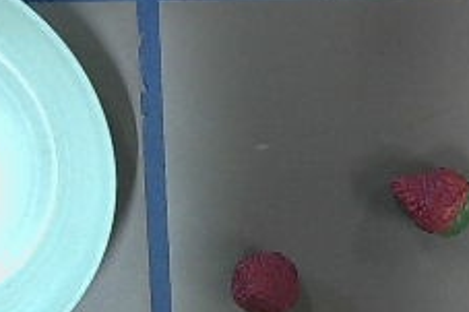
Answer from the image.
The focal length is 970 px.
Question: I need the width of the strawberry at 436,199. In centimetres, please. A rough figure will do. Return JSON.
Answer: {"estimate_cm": 3}

